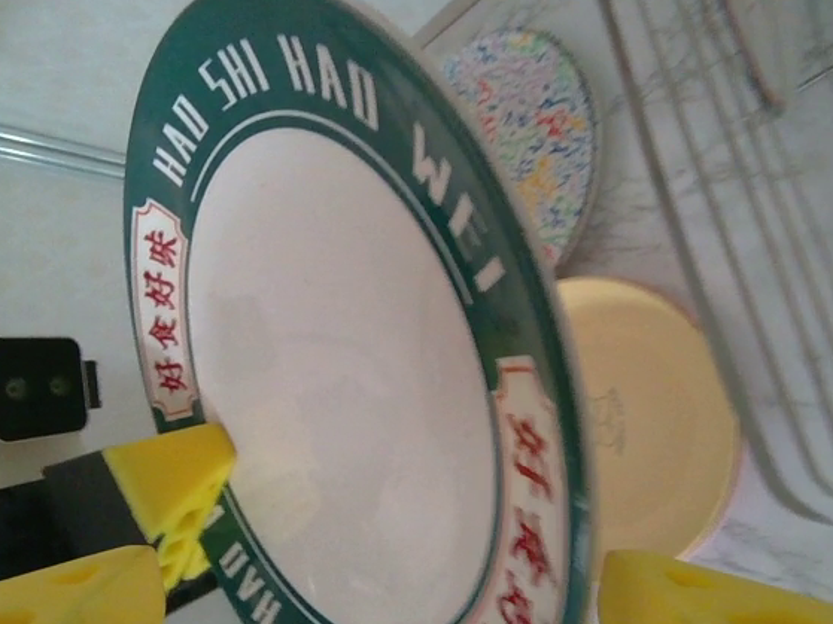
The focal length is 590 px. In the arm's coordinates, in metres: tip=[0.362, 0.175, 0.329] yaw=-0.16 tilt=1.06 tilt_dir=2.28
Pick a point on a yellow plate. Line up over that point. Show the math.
Yellow plate: at (660, 410)
Where the gripper would land: (484, 562)
Gap right in the image ≈ -0.117 m (measured in the arm's xy plane; from this camera angle, the point appears right of the landing spot)
Gap up in the image ≈ 0.046 m
Image right, in the arm's axes = (cos(yaw), sin(yaw)) = (cos(-0.16), sin(-0.16)) = (0.987, -0.159)
Image up, in the arm's axes = (-sin(yaw), cos(yaw)) = (0.159, 0.987)
Move = gap right * image right + gap up * image up = -0.117 * (0.987, -0.159) + 0.046 * (0.159, 0.987) = (-0.108, 0.064) m
Target = tip + move = (0.362, 0.175) + (-0.108, 0.064) = (0.254, 0.239) m
Length of the move = sqrt((-0.108)^2 + 0.064^2) = 0.126 m
Lined up before moving (within 0.02 m)? 0.126 >= 0.02, so no
